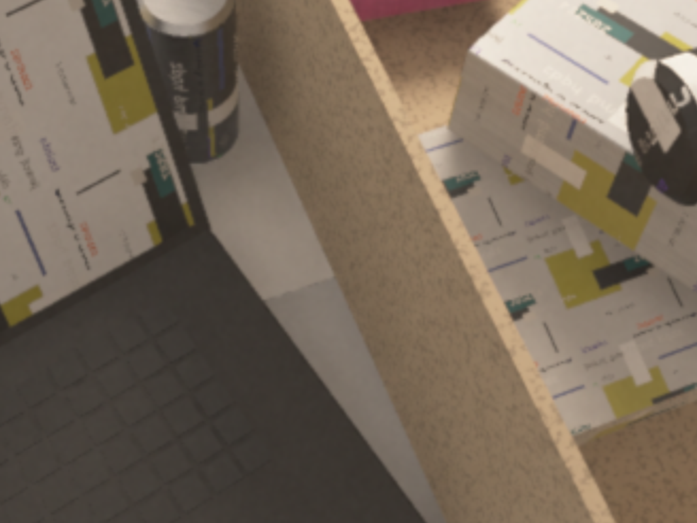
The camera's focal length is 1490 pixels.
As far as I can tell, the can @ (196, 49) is 31 inches from the camera.
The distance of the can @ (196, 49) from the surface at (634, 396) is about 11 inches.
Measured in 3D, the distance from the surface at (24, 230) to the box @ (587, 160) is 12 inches.
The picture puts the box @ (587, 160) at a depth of 29 inches.
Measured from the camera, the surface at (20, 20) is 28 inches away.
